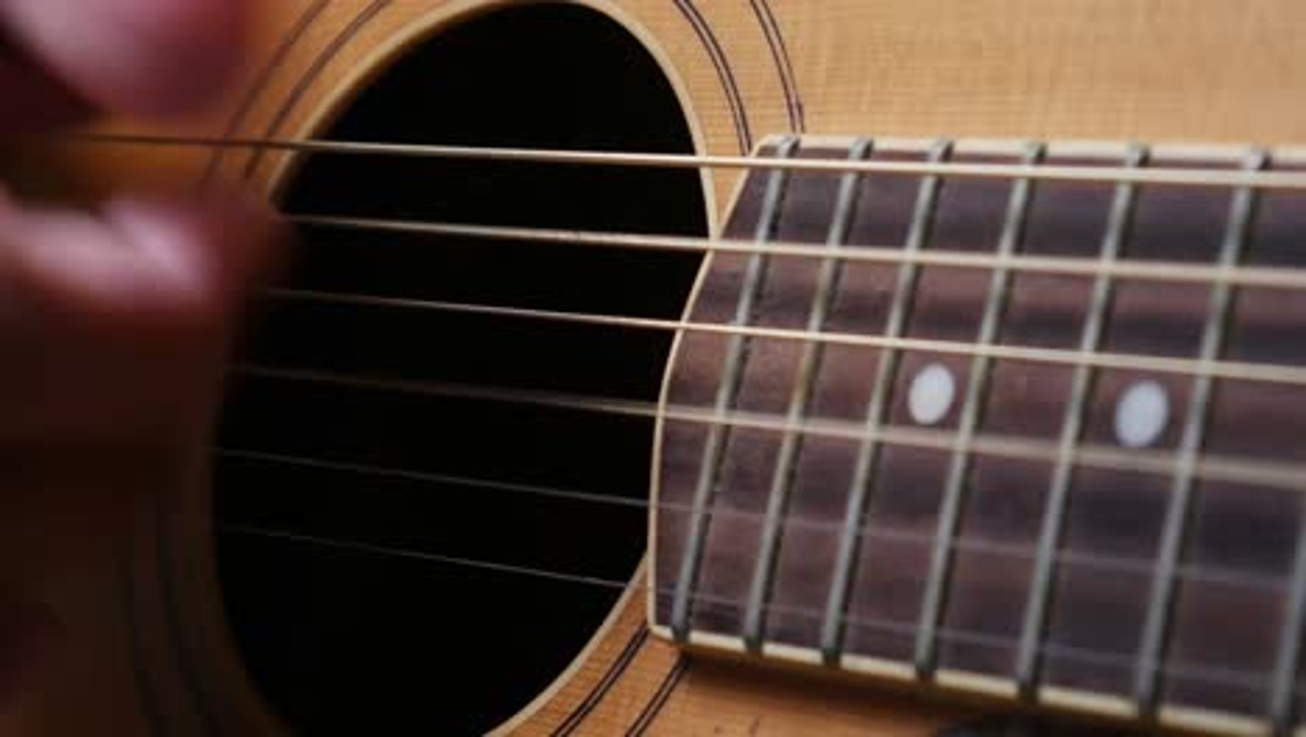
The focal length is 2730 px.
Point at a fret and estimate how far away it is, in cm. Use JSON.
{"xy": [1190, 453], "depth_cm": 27.3}
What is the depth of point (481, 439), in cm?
37.3
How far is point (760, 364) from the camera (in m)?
0.308
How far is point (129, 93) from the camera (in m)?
0.282
